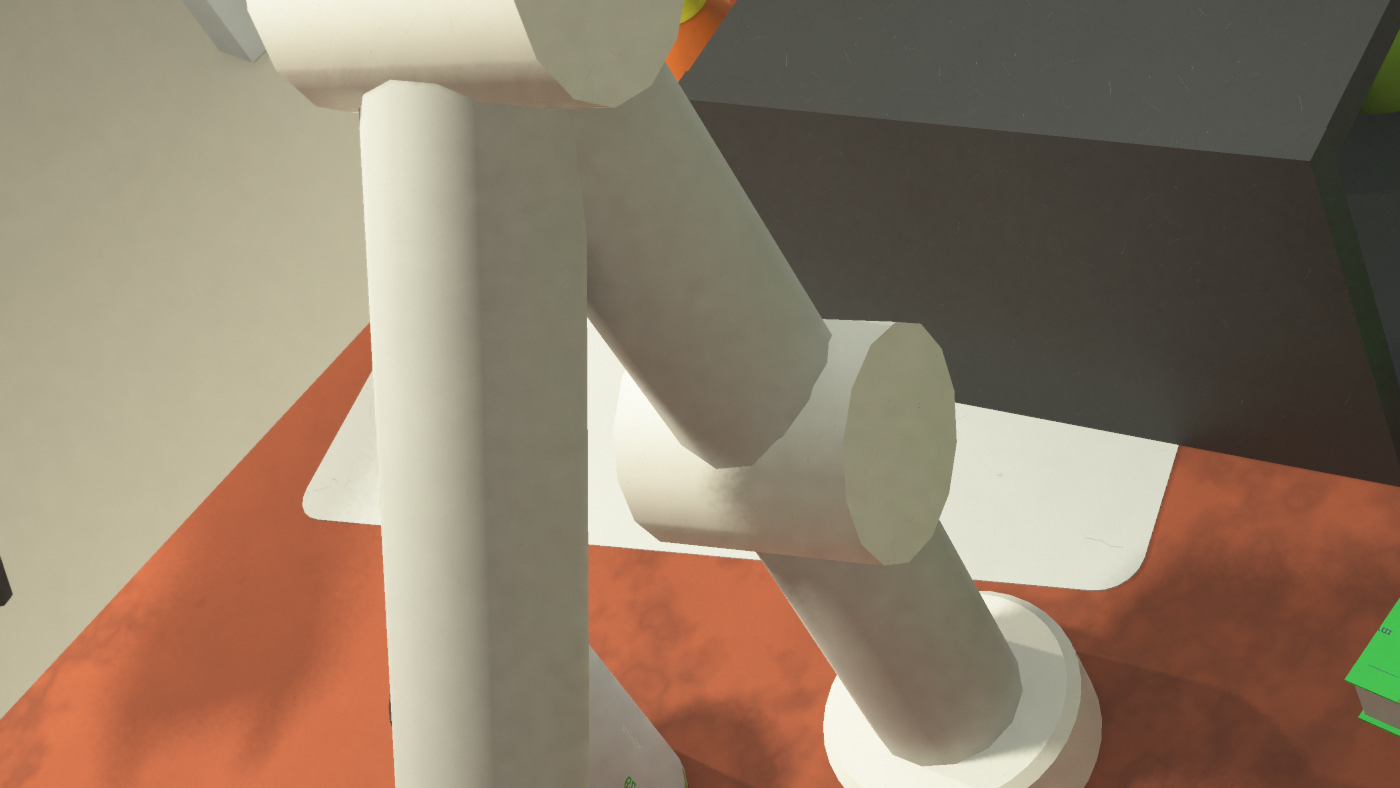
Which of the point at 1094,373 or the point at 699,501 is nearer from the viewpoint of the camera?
the point at 699,501

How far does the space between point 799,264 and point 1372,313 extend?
9.40 inches

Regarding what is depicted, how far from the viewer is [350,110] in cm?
54.4

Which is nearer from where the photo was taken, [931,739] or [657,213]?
[657,213]

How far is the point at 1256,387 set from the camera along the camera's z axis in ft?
2.572

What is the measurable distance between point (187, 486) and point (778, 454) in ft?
5.905

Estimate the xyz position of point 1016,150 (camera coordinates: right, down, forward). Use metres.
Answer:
(0.109, -0.084, 0.742)

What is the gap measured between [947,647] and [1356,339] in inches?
6.92

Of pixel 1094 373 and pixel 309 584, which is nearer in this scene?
pixel 1094 373

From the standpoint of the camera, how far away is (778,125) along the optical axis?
804mm

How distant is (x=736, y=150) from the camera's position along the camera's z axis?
2.731 feet

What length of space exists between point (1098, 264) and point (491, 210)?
31.6 cm

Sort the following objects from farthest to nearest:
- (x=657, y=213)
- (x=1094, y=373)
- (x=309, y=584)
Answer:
(x=309, y=584)
(x=1094, y=373)
(x=657, y=213)

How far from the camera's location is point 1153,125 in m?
0.709

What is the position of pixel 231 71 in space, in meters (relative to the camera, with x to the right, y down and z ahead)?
(-0.620, -0.427, 2.849)

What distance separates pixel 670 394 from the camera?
2.001 ft

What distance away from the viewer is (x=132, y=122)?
9.414ft

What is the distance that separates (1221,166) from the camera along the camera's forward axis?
694mm

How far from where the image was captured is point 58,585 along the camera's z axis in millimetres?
2309

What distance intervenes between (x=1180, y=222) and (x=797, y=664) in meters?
0.240

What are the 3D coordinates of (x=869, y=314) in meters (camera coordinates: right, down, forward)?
(0.069, -0.033, 0.881)

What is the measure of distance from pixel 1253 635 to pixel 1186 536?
5.4cm

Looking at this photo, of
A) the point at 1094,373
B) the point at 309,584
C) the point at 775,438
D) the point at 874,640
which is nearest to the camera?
the point at 775,438
